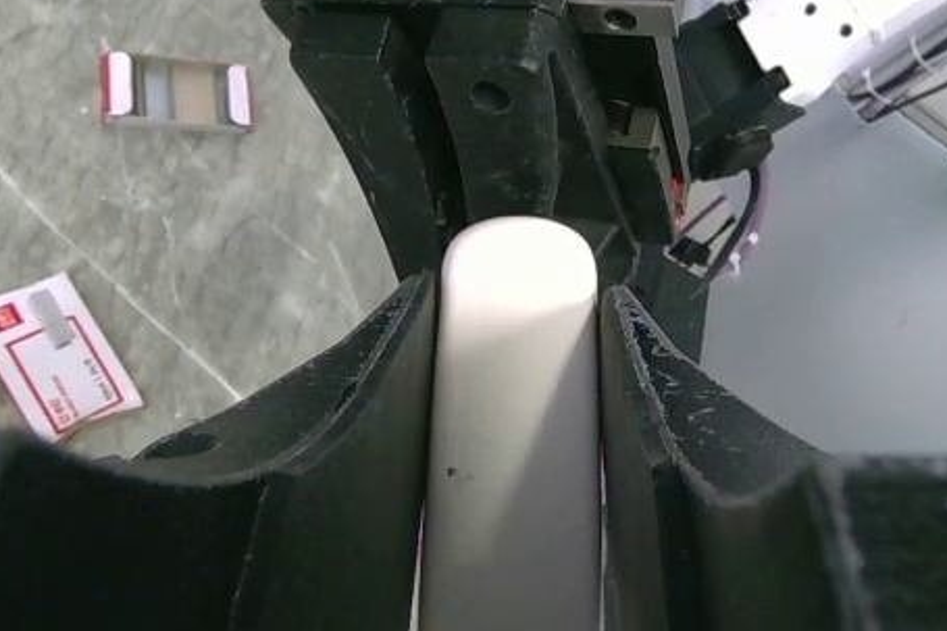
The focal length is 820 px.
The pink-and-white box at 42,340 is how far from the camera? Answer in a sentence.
In this image, the depth of the pink-and-white box at 42,340 is roughly 32.7 centimetres.
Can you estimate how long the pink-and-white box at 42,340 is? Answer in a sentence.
At its longest, the pink-and-white box at 42,340 measures roughly 6.1 centimetres.
